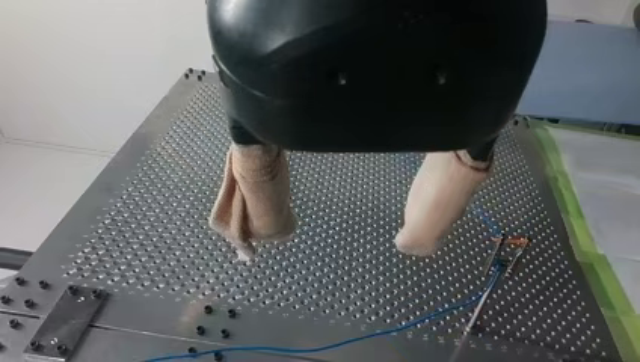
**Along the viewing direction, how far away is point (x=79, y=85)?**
1.69 m

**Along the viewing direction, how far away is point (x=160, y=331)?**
0.55 m

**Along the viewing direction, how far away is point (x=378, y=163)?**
0.88 m

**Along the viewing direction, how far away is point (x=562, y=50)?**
1.30 m

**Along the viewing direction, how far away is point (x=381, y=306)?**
0.61 m

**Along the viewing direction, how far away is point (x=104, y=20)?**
1.53 m

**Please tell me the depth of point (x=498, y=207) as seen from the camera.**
0.81 m

